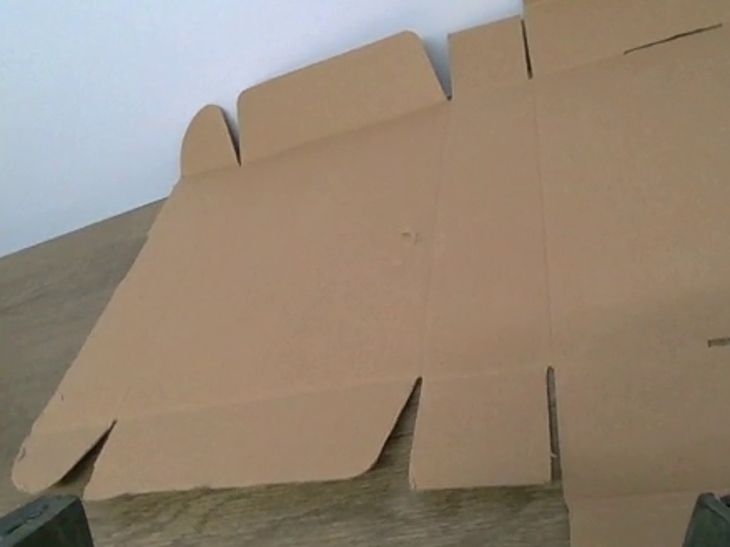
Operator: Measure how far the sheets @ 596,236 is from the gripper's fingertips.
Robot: Around 258 mm
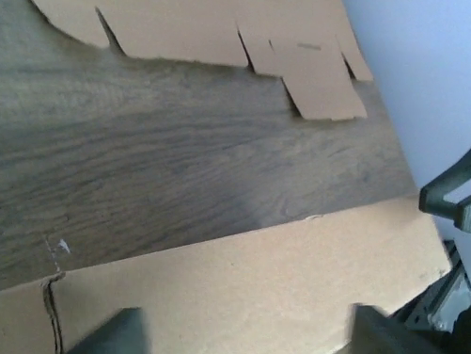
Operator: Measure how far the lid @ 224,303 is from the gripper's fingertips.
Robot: Around 41 mm
